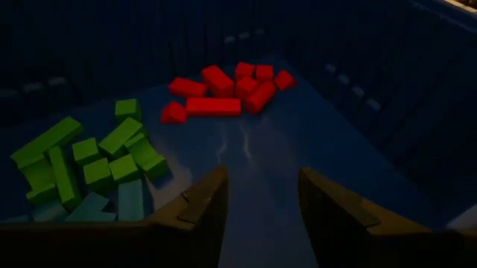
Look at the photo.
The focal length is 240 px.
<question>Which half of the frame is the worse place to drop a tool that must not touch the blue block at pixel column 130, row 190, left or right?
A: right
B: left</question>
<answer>B</answer>
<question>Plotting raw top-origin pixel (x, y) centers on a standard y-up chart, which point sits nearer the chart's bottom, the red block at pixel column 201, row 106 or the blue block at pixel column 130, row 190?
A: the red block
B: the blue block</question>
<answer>A</answer>
